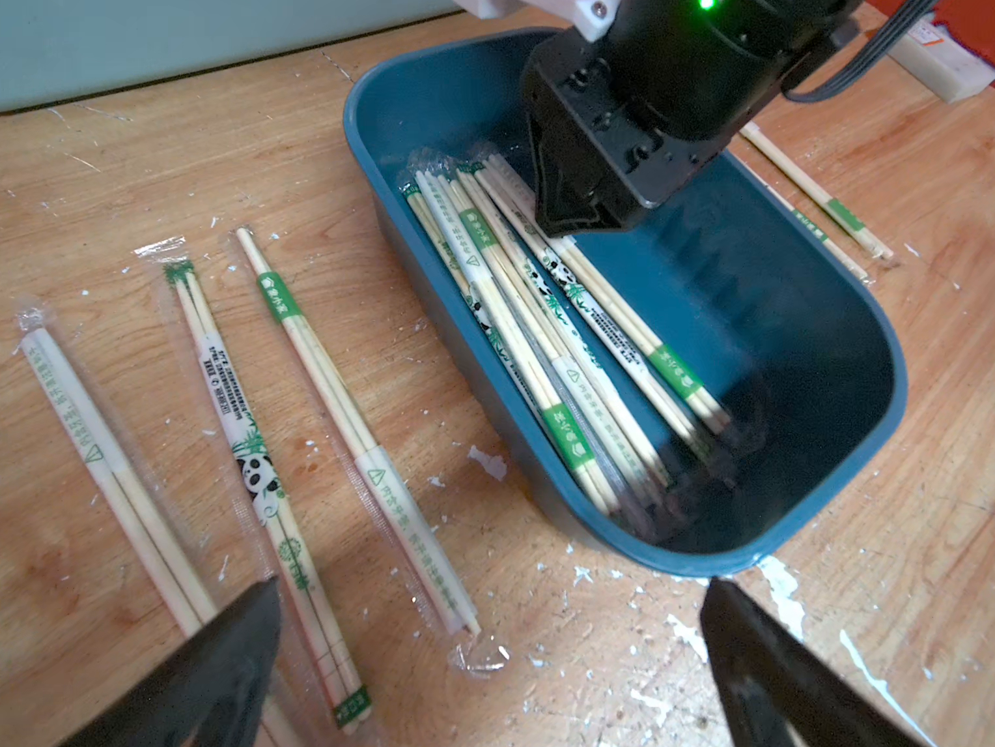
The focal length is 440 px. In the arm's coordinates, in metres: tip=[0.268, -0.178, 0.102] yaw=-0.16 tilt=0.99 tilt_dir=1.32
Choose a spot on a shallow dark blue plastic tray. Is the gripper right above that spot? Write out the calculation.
Shallow dark blue plastic tray: at (730, 279)
Going straight down, the gripper lands at: (458, 609)
Gap right in the image ~ 0.138 m
Gap up in the image ~ 0.143 m
Image right, in the arm's axes = (cos(yaw), sin(yaw)) = (cos(-0.16), sin(-0.16)) = (0.987, -0.159)
Image up, in the arm's axes = (-sin(yaw), cos(yaw)) = (0.159, 0.987)
Move = gap right * image right + gap up * image up = 0.138 * (0.987, -0.159) + 0.143 * (0.159, 0.987) = (0.159, 0.119) m
Goal = tip + move = (0.268, -0.178) + (0.159, 0.119) = (0.427, -0.059) m
Length of the move = sqrt(0.159**2 + 0.119**2) = 0.199 m
Lined up (within 0.02 m)? 0.199 >= 0.02, so no
